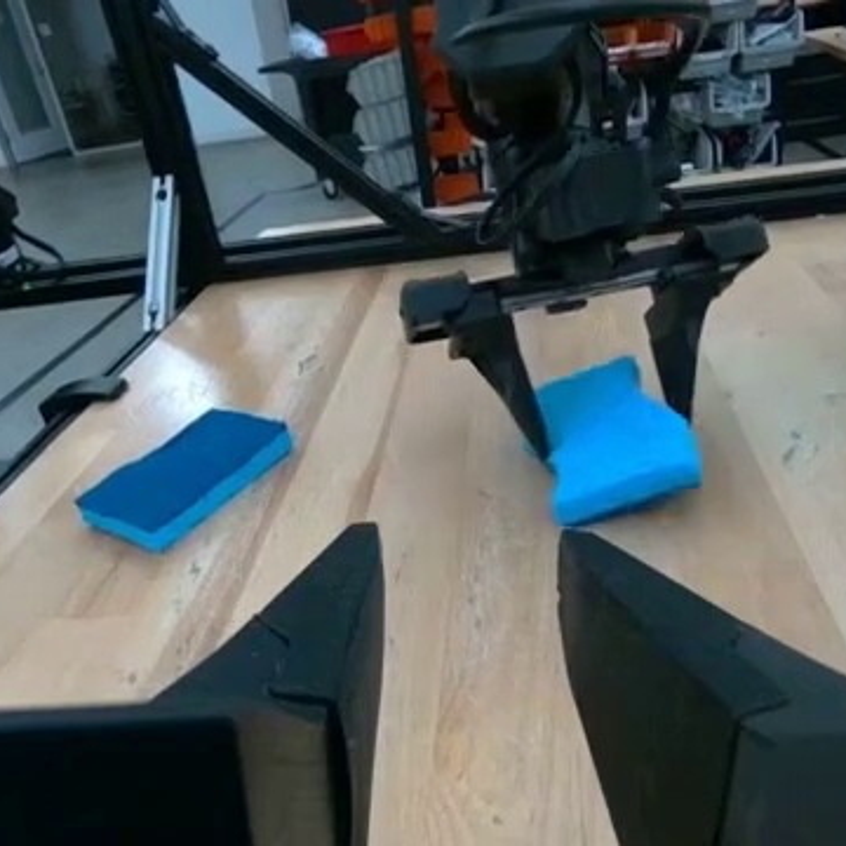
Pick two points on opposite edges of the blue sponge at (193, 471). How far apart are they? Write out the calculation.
True size ~ 10.8 cm
Edge pixels: (111, 532), (263, 421)
Size in pixels = sqrt((263 - 111)**2 + (532 - 421)**2) = 188 px
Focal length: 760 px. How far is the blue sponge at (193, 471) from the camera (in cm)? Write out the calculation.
Depth = focal length * true size / size in pixels = 760 * 10.8 / 188 = 43.7 cm
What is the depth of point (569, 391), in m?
0.402
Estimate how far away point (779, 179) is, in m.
0.698
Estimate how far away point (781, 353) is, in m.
0.449
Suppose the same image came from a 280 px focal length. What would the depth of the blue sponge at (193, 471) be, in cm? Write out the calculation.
Depth = focal length * true size / size in pixels = 280 * 10.8 / 188 = 16.1 cm
